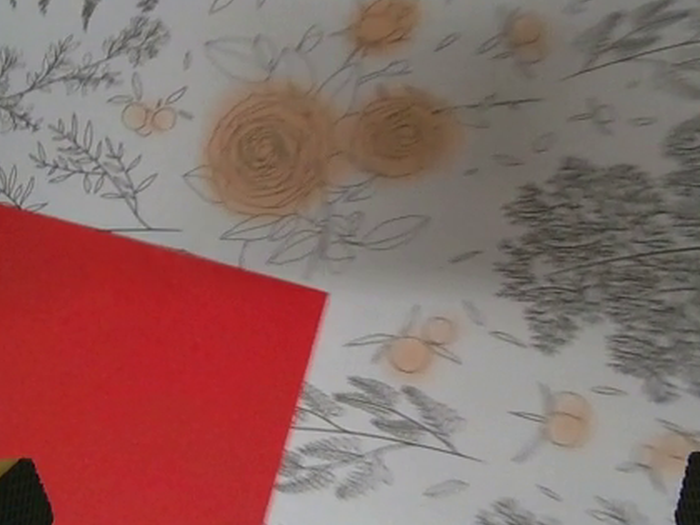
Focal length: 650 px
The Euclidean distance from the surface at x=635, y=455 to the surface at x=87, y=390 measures 16 cm.
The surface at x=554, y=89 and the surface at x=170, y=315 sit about 14 cm from each other.
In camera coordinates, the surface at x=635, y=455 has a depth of 18 cm.
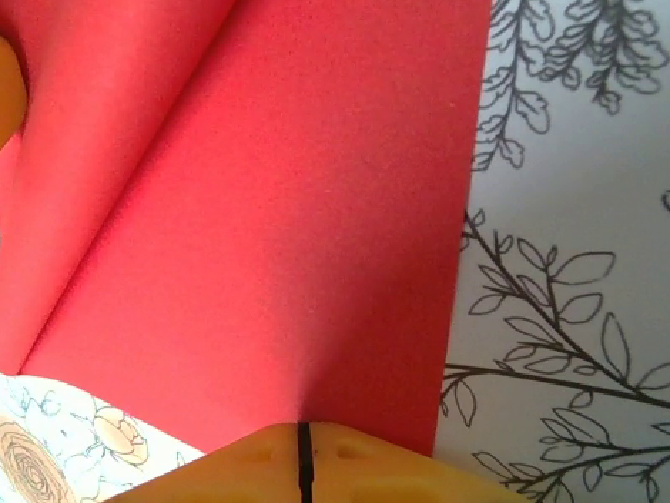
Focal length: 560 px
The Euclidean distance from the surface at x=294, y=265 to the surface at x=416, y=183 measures 2 cm.
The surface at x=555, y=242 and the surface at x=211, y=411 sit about 7 cm from each other.
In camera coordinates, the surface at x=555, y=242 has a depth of 6 cm.
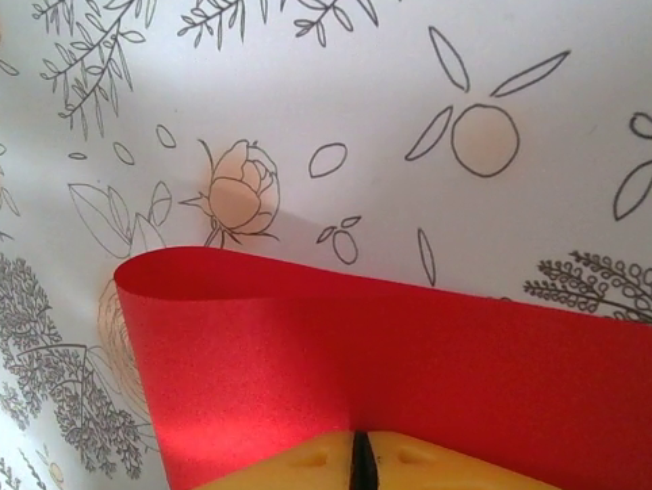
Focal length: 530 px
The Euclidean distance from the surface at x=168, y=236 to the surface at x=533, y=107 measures 8 cm.
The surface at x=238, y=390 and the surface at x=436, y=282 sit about 4 cm from each other.
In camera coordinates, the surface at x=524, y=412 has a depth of 7 cm.
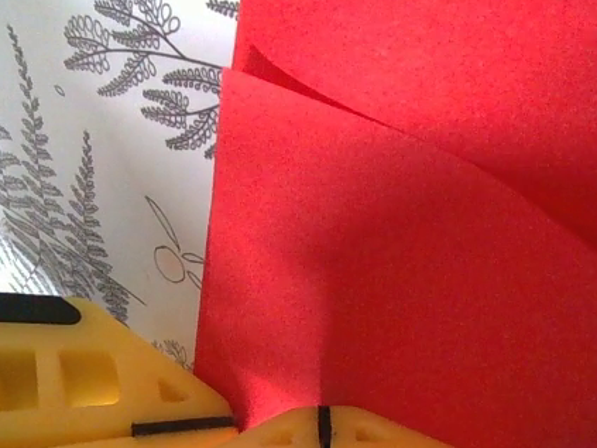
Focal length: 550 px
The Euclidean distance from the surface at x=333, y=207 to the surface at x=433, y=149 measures 2 cm.
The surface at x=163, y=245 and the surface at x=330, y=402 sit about 4 cm from each other.
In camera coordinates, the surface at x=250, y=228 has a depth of 9 cm.
